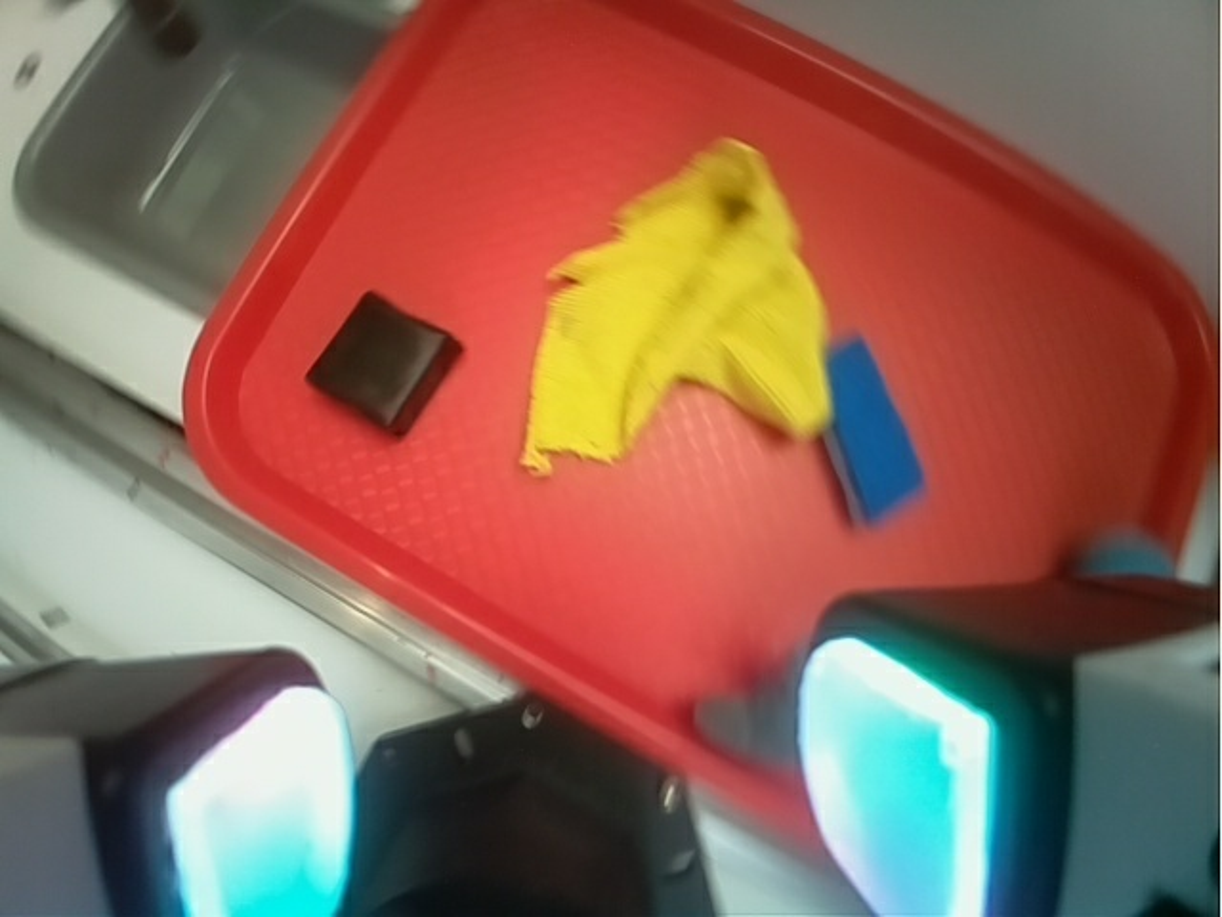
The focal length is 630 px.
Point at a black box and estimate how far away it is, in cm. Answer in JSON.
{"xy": [384, 360], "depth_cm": 24.1}
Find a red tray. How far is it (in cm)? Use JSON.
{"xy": [631, 556], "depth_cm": 25.2}
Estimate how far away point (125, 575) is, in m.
0.25
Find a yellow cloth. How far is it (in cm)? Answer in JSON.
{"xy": [690, 304], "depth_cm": 24.4}
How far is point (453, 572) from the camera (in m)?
0.25
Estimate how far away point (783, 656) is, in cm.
24.8
